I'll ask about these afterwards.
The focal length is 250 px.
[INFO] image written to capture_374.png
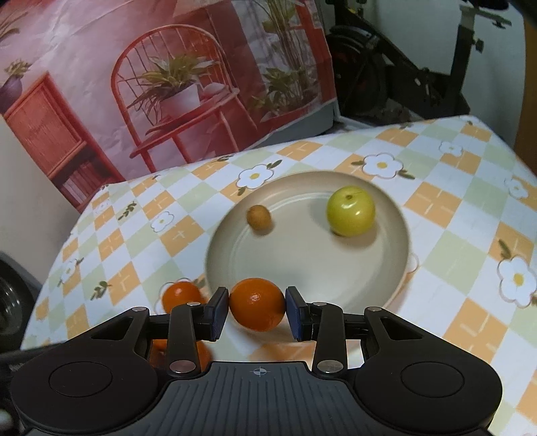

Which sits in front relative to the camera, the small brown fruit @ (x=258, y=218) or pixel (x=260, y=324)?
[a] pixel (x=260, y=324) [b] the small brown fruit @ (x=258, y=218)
a
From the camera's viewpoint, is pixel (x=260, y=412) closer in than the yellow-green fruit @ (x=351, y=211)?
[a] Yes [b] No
a
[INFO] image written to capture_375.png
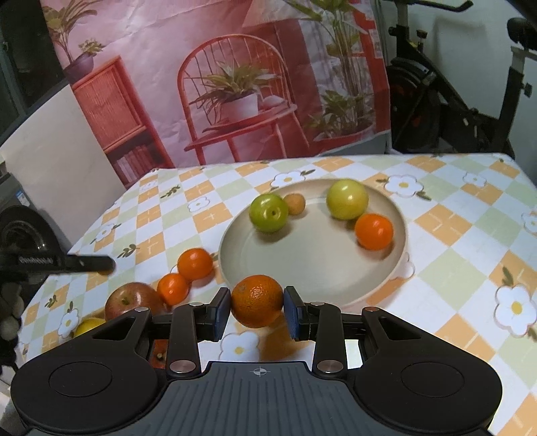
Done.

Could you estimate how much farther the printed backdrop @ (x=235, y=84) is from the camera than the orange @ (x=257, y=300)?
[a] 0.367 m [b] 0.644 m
b
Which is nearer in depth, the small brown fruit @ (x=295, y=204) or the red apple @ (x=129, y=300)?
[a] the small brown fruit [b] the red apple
b
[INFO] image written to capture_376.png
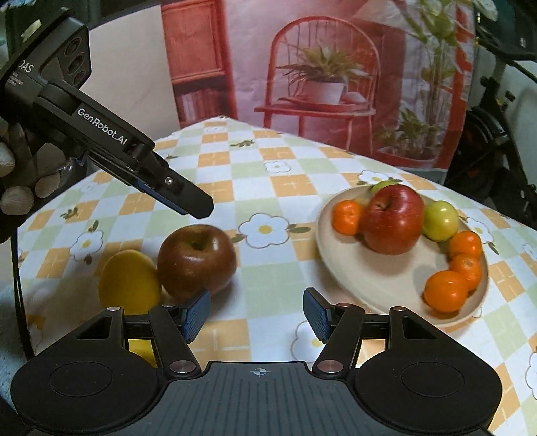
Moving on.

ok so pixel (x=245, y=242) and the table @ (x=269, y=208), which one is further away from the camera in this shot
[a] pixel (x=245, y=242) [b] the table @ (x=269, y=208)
b
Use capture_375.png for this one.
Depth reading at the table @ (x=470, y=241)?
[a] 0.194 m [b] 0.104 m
a
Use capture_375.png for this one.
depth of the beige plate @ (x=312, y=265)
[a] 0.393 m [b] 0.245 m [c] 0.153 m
b
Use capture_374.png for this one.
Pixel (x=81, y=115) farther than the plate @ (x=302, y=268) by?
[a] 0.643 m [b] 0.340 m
b
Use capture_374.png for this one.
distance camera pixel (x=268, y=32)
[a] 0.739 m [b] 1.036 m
a
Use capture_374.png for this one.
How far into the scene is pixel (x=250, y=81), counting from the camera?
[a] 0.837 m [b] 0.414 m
a
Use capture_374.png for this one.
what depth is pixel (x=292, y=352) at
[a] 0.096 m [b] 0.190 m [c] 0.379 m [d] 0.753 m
b
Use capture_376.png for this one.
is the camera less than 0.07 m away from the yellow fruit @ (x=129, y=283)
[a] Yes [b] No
b
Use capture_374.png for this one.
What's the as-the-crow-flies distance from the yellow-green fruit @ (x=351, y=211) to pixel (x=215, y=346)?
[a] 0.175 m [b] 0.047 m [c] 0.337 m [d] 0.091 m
a
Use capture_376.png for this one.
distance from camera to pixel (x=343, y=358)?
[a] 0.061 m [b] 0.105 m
a
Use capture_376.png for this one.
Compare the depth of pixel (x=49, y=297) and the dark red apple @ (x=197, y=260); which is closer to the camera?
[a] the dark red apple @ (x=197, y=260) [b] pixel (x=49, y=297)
a
